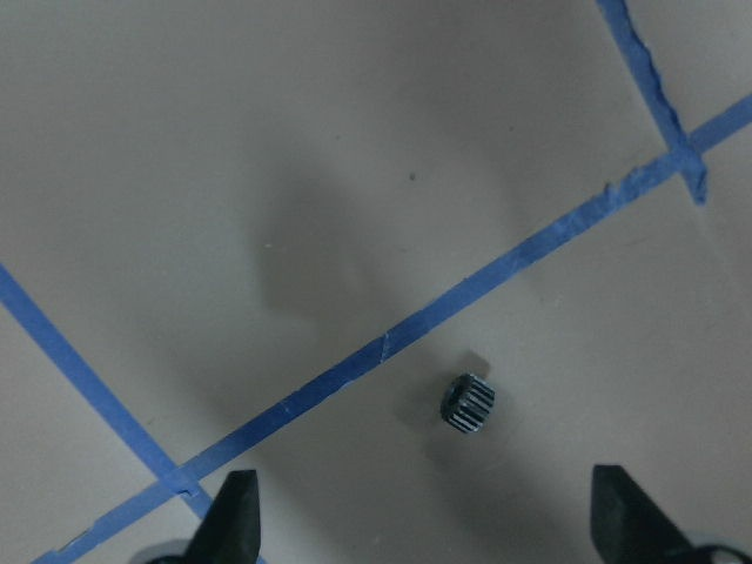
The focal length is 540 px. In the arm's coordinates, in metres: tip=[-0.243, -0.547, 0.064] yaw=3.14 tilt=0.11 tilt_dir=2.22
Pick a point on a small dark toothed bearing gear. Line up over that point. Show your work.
Small dark toothed bearing gear: at (468, 398)
Where the gripper would land: (399, 391)
Offset right in the picture ~ 0.026 m
Offset up in the picture ~ -0.001 m
Picture right, in the arm's axes = (cos(yaw), sin(yaw)) = (cos(3.14), sin(3.14)) = (-1.000, 0.002)
Picture up, in the arm's axes = (-sin(yaw), cos(yaw)) = (-0.002, -1.000)
Move = offset right * picture right + offset up * picture up = 0.026 * (-1.000, 0.002) + (-0.001) * (-0.002, -1.000) = (-0.026, 0.001) m
New position = tip + move = (-0.243, -0.547) + (-0.026, 0.001) = (-0.269, -0.546) m
Length of the move = sqrt((-0.026)**2 + 0.001**2) = 0.026 m
Lined up already (within 0.02 m)? 0.026 >= 0.02, so no
